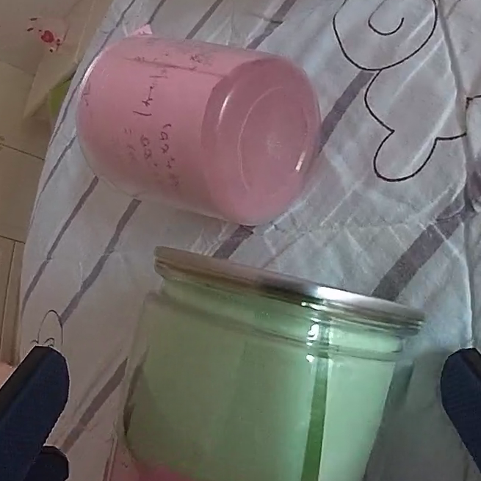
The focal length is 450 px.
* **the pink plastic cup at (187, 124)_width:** 53 millimeters.
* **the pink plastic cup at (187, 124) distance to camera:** 123 millimeters.
